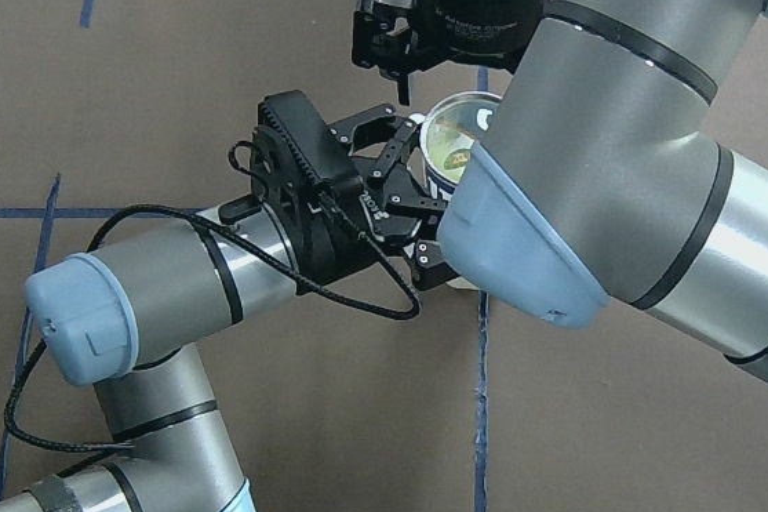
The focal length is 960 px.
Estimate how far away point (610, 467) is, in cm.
81.5
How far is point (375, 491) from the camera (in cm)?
80.7
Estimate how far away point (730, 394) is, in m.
0.836
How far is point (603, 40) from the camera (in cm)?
35.1
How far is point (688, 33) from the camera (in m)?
0.350
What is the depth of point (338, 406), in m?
0.831
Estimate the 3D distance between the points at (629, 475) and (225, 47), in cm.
57.8
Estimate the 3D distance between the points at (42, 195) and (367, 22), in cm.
50.4
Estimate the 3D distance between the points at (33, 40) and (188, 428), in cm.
52.4
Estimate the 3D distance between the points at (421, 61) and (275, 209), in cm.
13.3
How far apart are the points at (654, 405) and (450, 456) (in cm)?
18.1
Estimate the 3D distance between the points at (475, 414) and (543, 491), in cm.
8.8
